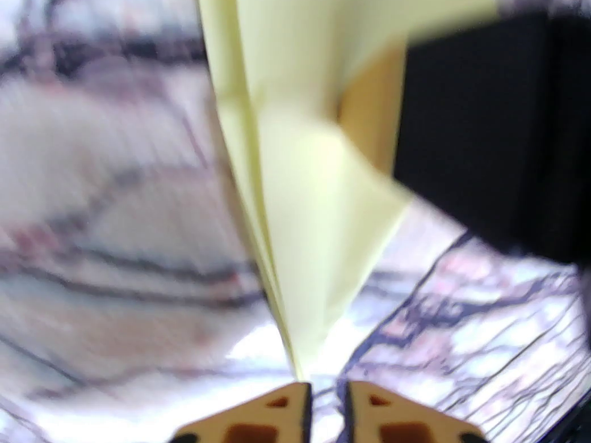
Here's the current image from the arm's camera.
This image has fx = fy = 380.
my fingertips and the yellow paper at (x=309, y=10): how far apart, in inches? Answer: 4.4
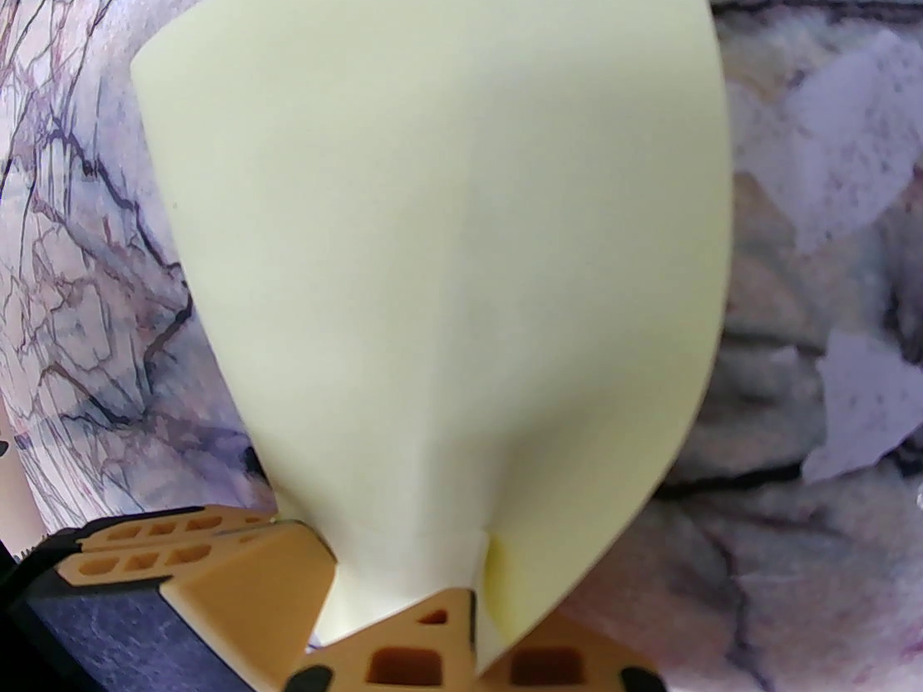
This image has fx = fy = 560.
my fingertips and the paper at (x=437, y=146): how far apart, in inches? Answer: 2.8
